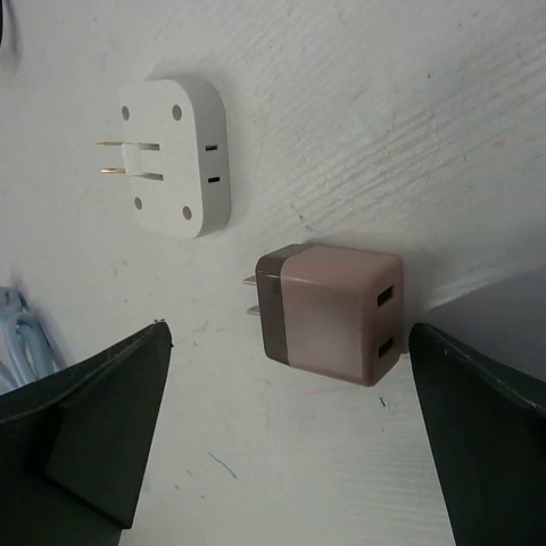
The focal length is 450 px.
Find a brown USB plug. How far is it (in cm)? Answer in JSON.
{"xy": [331, 300], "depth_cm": 13.8}
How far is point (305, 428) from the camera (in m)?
0.204
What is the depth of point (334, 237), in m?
0.161
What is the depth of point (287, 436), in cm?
21.4
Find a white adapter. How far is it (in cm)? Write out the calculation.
Location: (174, 118)
Endpoints: (160, 80), (169, 235)
Span in pixels = sqrt((169 - 160)^2 + (235 - 80)^2) = 155 px
Real span ≈ 6.3 cm
Distance = focal length * real span / span in pixels = 450 * 6.3 / 155 = 18.3 cm
